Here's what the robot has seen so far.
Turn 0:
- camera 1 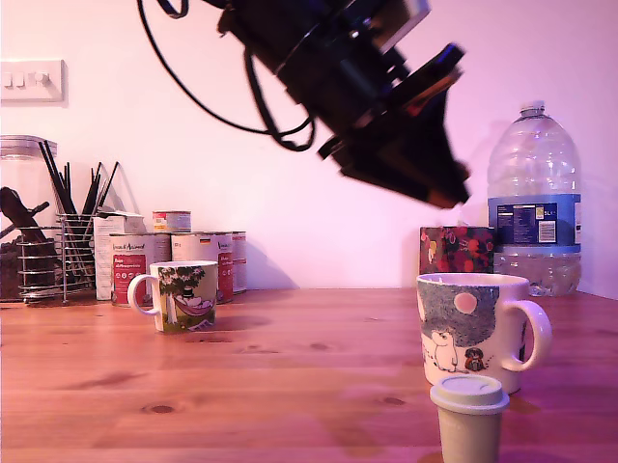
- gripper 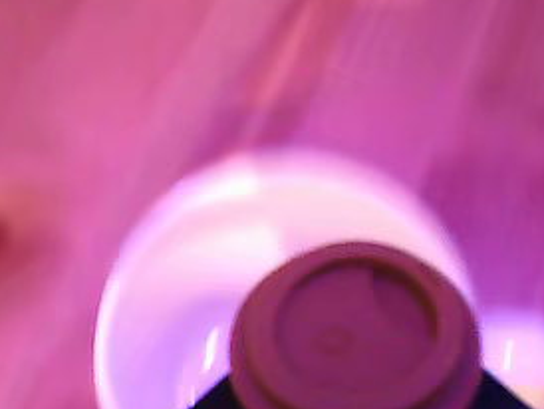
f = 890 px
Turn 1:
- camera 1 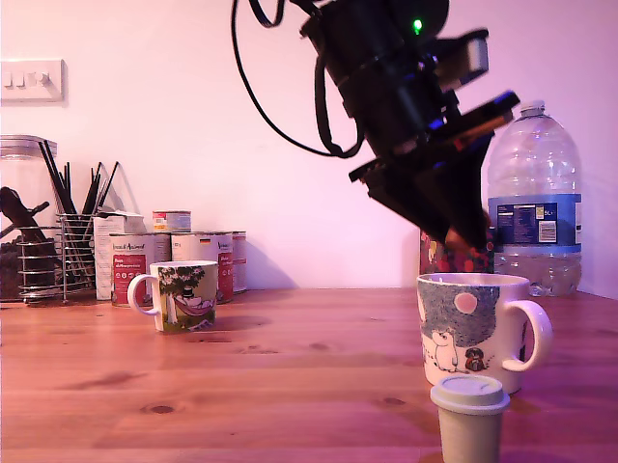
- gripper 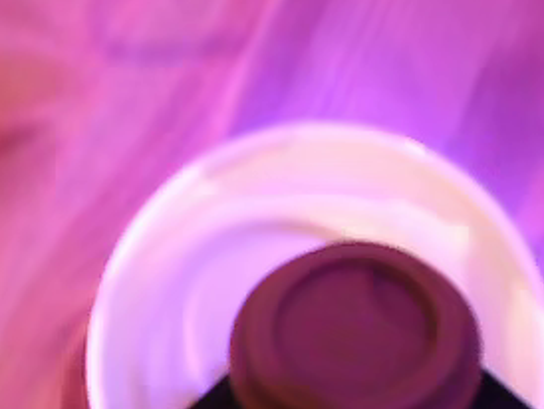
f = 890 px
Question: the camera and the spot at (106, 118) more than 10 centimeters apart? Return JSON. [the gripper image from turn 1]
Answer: {"answer": true}

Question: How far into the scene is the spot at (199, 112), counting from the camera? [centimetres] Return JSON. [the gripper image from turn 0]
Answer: {"answer_cm": 31.1}

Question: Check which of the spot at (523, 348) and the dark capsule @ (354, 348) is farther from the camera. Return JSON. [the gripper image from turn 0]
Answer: {"answer": "spot at (523, 348)"}

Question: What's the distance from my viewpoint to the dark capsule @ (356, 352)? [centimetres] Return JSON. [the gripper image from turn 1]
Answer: {"answer_cm": 9.2}

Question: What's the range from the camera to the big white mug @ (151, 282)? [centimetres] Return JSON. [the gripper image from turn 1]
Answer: {"answer_cm": 16.6}

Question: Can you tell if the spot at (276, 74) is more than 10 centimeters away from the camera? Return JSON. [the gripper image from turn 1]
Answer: {"answer": true}

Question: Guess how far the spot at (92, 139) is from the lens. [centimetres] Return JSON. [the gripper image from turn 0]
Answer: {"answer_cm": 30.6}

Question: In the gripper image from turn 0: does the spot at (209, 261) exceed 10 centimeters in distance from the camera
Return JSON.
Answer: {"answer": true}

